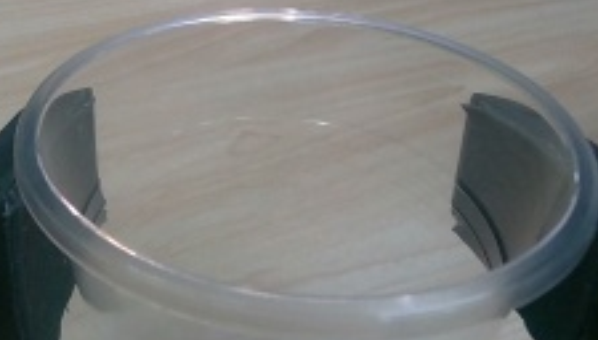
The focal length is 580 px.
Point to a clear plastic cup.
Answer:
(301, 309)

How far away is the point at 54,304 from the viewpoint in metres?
0.079

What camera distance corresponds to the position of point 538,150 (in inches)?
3.72

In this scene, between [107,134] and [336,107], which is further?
[336,107]

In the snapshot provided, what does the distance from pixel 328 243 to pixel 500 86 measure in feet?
0.261

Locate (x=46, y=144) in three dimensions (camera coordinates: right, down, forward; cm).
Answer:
(-3.6, -0.4, 8.0)

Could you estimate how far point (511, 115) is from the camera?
101 millimetres

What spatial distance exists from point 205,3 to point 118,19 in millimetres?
47

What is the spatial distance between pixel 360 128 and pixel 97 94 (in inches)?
2.63

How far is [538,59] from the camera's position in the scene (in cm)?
28.8

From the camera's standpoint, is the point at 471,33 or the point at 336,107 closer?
the point at 336,107

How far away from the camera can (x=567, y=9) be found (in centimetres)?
33.3

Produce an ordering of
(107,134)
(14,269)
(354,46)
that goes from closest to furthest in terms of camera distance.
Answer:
1. (14,269)
2. (107,134)
3. (354,46)

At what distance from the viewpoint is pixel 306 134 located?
14.6 cm

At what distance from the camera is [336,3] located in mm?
307

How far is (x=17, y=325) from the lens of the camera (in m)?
0.071

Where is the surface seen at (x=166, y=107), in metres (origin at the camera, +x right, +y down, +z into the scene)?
(-0.028, -0.013, 0.119)

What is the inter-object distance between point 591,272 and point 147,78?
0.079 m
